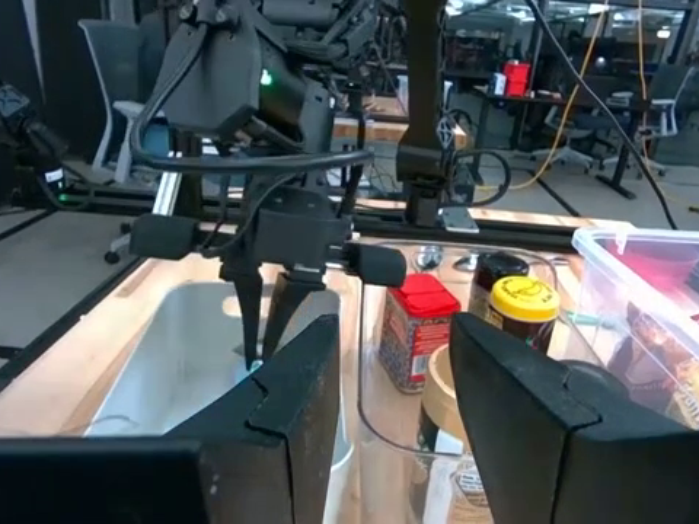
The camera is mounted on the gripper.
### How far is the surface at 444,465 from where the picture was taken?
approximately 234 mm

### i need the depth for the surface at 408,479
approximately 247 mm

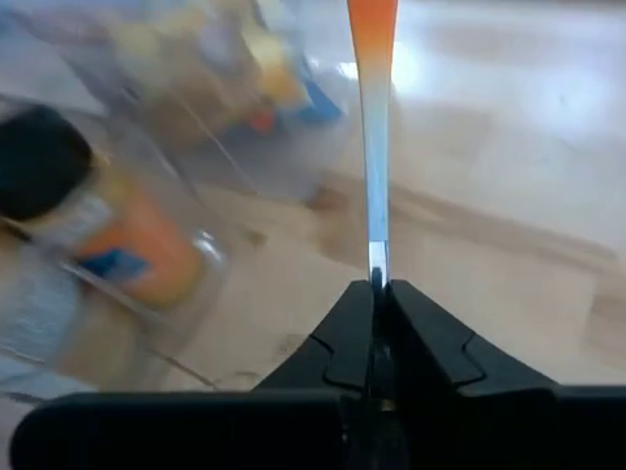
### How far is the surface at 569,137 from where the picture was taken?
approximately 237 mm

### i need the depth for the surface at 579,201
approximately 215 mm

